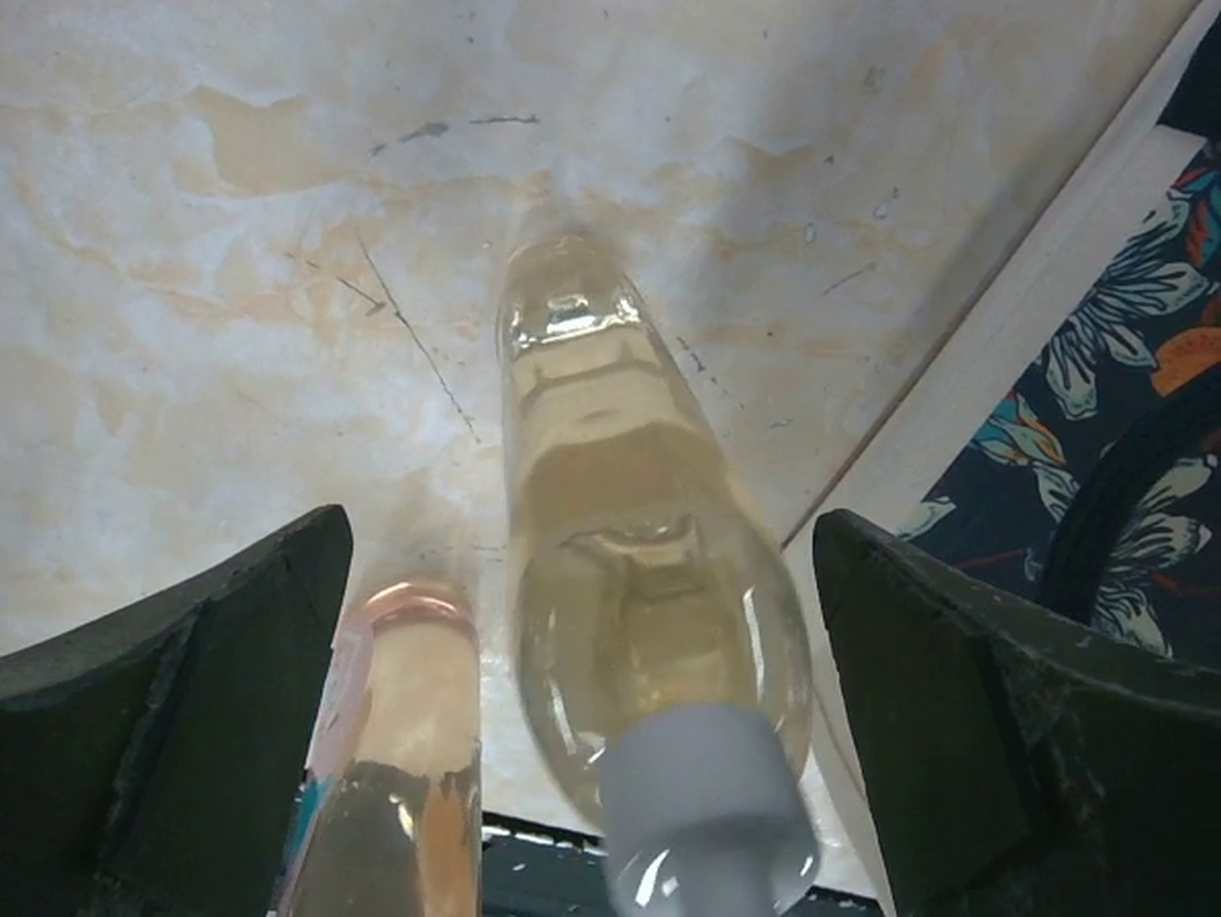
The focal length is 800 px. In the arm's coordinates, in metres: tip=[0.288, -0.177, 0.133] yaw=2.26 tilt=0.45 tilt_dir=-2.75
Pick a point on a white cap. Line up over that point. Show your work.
White cap: pixel (711, 836)
Spot straight below the gripper: (583, 530)
Offset right in the picture ≈ 0.008 m
Offset up in the picture ≈ -0.007 m
Picture right, in the arm's axes = (cos(yaw), sin(yaw)) = (cos(2.26), sin(2.26)) = (-0.636, 0.772)
Picture up, in the arm's axes = (-sin(yaw), cos(yaw)) = (-0.772, -0.636)
Move = offset right * picture right + offset up * picture up = 0.008 * (-0.636, 0.772) + (-0.007) * (-0.772, -0.636) = (0.000, 0.011) m
Goal = tip + move = (0.288, -0.177) + (0.000, 0.011) = (0.288, -0.166) m
Length of the move = sqrt(0.000^2 + 0.011^2) = 0.011 m
Lined up already (within 0.02 m)? 0.011 < 0.02, so yes
